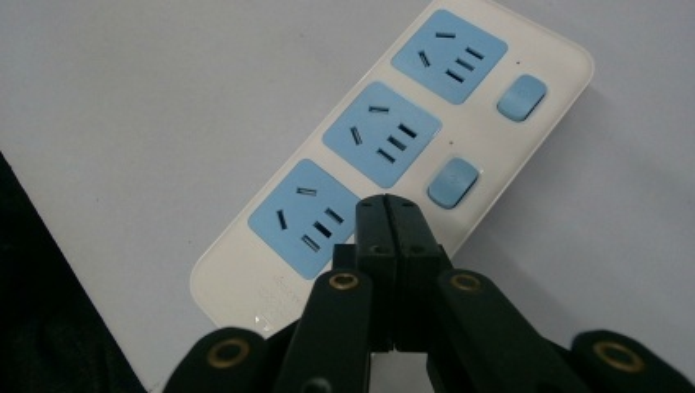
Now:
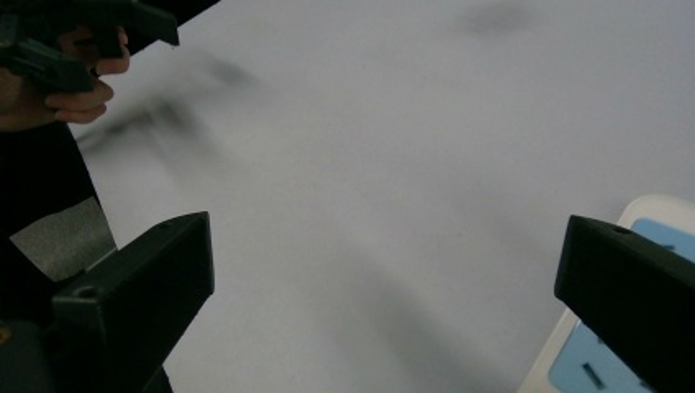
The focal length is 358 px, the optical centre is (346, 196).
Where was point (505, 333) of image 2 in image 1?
[321, 122]
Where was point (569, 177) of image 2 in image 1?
out of view
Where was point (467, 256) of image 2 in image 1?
[304, 56]
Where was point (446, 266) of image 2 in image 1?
[283, 64]
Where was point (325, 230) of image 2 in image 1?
[173, 28]
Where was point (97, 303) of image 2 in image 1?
on the gripper
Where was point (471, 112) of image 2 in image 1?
out of view
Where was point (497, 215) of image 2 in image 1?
[340, 17]
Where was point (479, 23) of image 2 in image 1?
out of view
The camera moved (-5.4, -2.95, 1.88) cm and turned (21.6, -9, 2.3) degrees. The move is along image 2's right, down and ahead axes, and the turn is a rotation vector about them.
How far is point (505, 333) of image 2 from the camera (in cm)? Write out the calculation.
Same point in image 1: (321, 122)
Lens distortion: small
Without the rotation = (321, 122) rotated by (-21.6, 9, -2.3) degrees = (378, 259)
Parallax in x = 378 - 505 = -127 px
Pixels from centre = 378 - 346 = 32 px
Depth = (focal length * move right - pixels from centre * move ahead) / parallax = (358 * (-5.4) - 32 * 1.88) / (-127) = (-1933.2 - 60.16) / (-127) = -1993.36 / (-127) = 15.7 cm
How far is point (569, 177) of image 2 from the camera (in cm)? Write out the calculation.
Same point in image 1: out of view, so can't triangulate
Depth by eye ~ 18.7 cm
